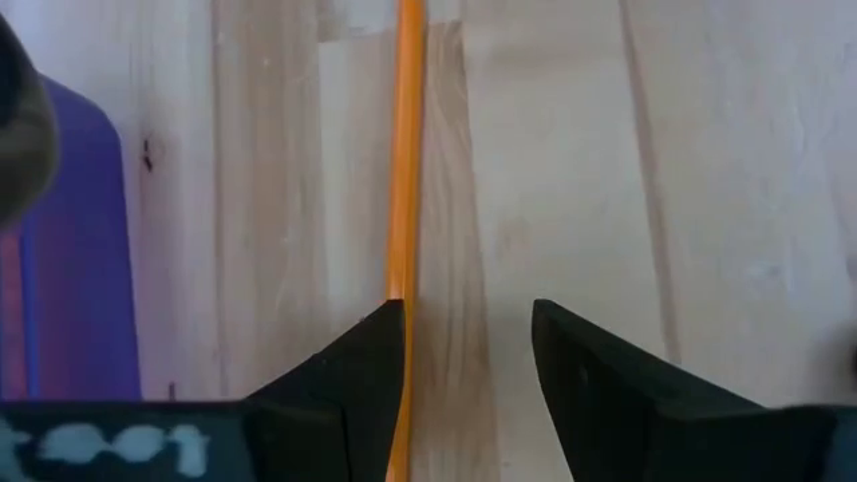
1. The orange pencil @ 403,245 closer than 1cm to the fingertips? (Y/N)
N.
